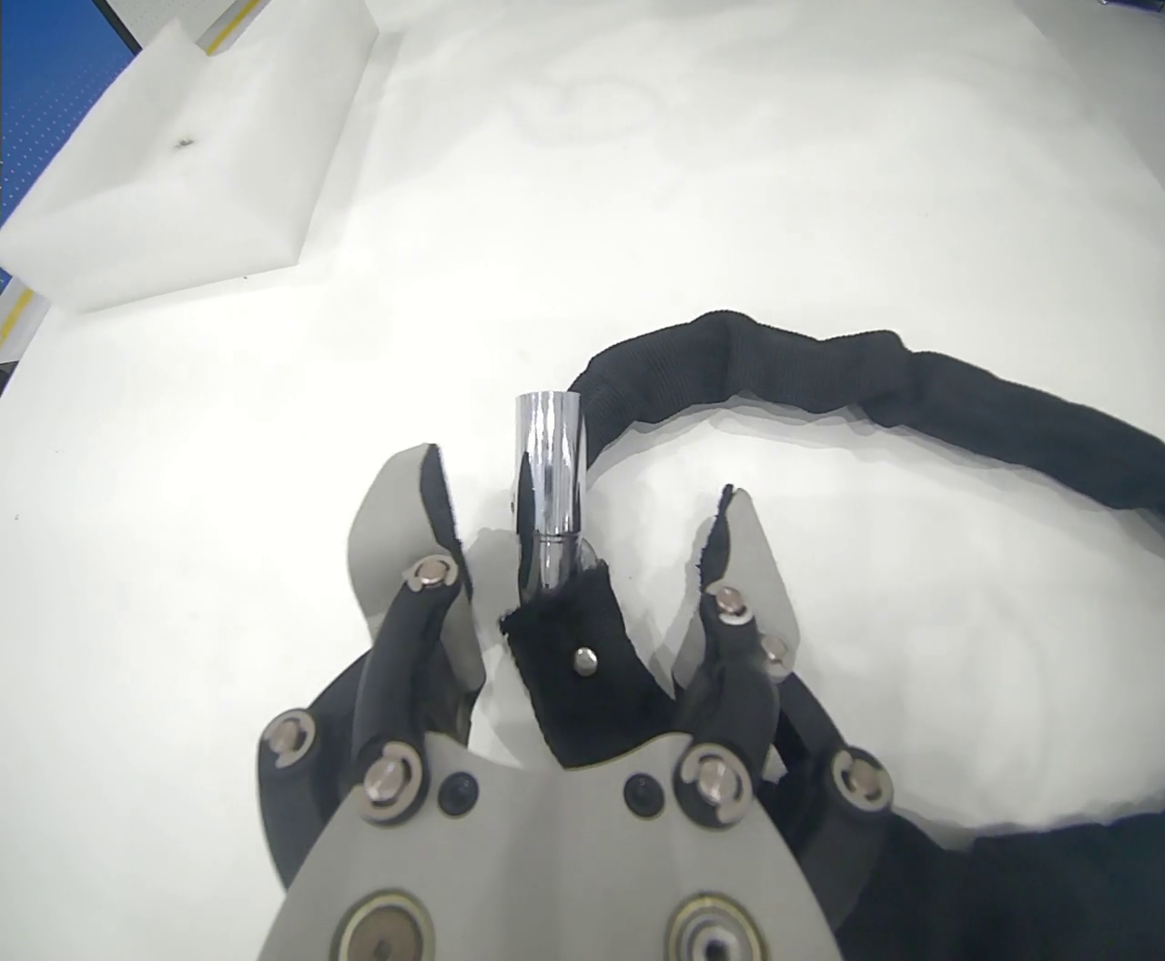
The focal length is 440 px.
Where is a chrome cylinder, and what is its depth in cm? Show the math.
Position in the image: (552, 431)
Edge pixels: (547, 590), (551, 391)
Size in pixels = √((551 - 547)² + (590 - 391)²) = 199 px
True size ≈ 4.6 cm
Depth = focal length · true size / size in pixels = 440 · 4.6 / 199 = 10.2 cm
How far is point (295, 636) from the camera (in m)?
0.137
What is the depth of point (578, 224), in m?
0.188
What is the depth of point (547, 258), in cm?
18.3
